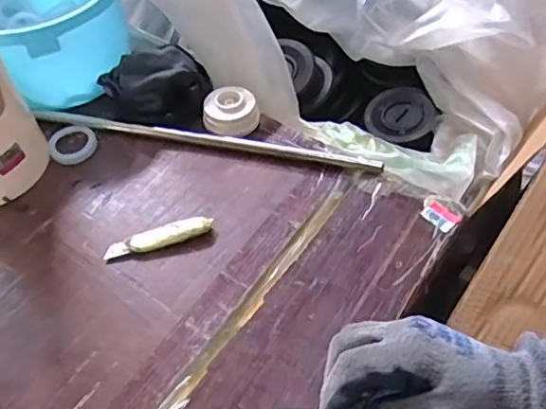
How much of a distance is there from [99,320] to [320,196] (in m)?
0.260

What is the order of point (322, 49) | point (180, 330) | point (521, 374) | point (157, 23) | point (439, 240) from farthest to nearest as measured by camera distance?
1. point (322, 49)
2. point (157, 23)
3. point (439, 240)
4. point (180, 330)
5. point (521, 374)

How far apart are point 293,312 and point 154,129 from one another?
291mm

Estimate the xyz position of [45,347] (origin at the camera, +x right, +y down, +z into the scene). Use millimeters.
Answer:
(-209, 132, 501)

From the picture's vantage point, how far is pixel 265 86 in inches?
27.67

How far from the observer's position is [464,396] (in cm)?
31.8

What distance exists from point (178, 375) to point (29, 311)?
16.3cm

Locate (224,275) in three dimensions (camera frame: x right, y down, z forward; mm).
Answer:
(-49, 71, 545)

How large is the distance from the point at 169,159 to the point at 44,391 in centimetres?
28.7

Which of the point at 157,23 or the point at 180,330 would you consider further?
the point at 157,23

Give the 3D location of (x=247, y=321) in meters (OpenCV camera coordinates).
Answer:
(-0.024, 0.110, 0.516)

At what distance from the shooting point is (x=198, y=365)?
490 millimetres

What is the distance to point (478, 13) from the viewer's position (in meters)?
0.729

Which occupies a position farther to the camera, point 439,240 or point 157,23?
point 157,23

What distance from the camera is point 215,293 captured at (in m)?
0.534

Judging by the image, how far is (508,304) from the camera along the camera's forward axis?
0.515 m

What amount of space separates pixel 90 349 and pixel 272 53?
0.420 metres

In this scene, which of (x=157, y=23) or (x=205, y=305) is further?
(x=157, y=23)

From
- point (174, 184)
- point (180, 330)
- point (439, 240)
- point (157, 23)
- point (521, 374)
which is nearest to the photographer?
point (521, 374)

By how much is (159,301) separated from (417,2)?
1.998ft

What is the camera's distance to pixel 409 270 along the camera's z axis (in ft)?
1.771

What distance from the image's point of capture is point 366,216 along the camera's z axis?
1.897 feet

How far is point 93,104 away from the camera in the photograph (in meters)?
0.702
